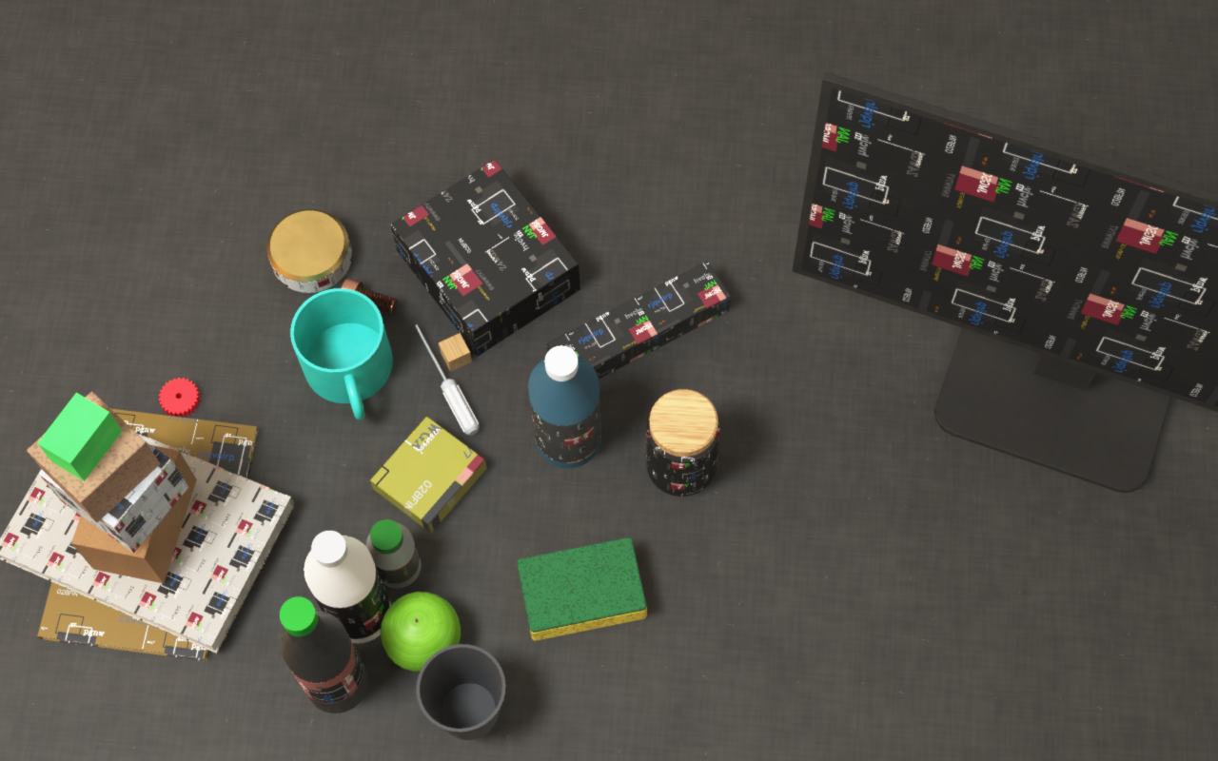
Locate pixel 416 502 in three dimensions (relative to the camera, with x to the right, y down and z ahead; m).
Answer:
(-0.189, 0.120, 1.876)

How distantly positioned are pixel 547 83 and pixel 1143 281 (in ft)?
2.360

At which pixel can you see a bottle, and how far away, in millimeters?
(394, 554), 1799 millimeters

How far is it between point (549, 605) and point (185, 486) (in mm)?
360

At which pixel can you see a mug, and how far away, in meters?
(342, 346), 1.969 meters

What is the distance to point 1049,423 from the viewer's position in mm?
1916

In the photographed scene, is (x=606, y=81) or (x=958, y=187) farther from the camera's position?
(x=606, y=81)

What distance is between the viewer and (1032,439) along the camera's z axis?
1.910 m

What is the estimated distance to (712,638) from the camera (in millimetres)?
1844

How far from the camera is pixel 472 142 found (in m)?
2.069

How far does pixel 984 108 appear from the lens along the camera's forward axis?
81.69 inches

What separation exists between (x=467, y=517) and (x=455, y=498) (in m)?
0.023

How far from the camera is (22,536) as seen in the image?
6.098 ft

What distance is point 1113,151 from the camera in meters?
2.051

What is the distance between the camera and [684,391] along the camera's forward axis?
1.816 meters

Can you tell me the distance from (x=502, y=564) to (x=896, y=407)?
0.429 metres

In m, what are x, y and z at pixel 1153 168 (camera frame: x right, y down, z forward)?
(0.582, -0.226, 2.042)

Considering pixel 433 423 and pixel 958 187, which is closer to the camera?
pixel 958 187

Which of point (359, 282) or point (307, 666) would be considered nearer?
point (307, 666)
